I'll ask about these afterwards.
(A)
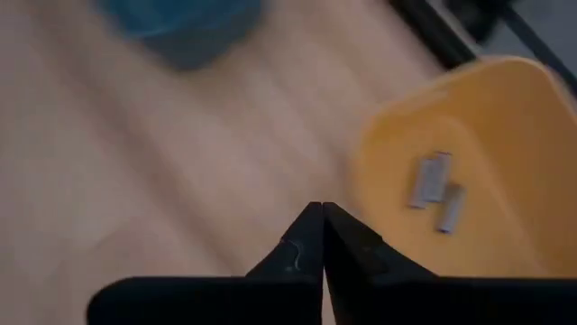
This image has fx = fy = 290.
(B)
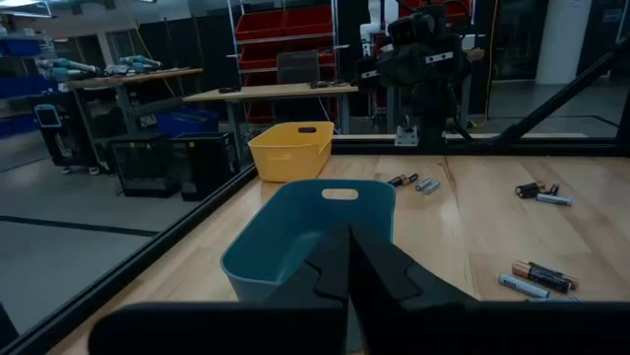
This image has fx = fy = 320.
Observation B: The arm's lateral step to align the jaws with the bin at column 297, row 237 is four centimetres to the left.
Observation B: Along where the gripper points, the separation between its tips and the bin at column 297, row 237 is twenty-eight centimetres.
